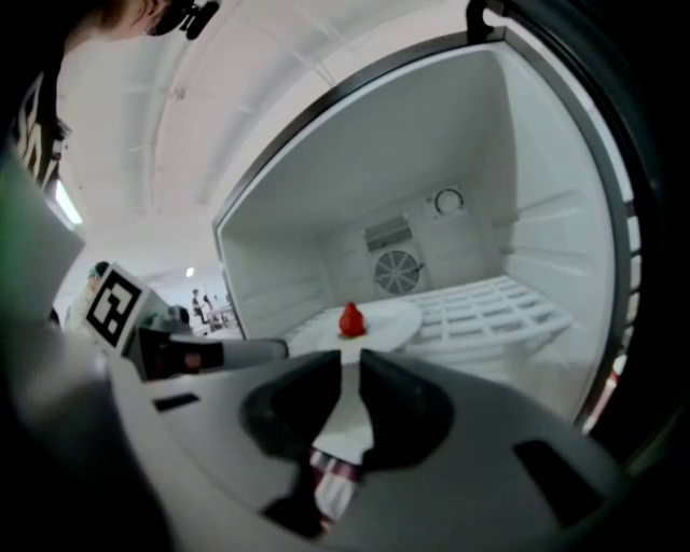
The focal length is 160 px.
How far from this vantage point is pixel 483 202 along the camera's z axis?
188 mm

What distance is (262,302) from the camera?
0.808 feet

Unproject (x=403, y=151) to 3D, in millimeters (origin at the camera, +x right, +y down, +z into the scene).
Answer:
(60, -131, 146)

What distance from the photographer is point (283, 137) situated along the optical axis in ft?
0.367

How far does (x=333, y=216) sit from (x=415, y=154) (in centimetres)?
17.7

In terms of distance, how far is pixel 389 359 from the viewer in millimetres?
85

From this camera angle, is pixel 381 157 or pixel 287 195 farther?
pixel 287 195

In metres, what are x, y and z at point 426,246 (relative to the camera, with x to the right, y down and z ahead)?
(0.134, -0.046, 0.261)

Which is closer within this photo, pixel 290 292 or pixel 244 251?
pixel 244 251

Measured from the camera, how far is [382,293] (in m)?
0.313

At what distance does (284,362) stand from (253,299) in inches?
7.65

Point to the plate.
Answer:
(383, 320)

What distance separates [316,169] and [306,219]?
0.134m

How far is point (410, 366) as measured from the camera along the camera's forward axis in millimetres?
73

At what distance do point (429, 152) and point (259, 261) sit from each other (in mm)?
292

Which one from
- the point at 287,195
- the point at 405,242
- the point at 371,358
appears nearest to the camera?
the point at 371,358

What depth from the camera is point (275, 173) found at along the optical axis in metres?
0.136

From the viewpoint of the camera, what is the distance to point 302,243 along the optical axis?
343mm
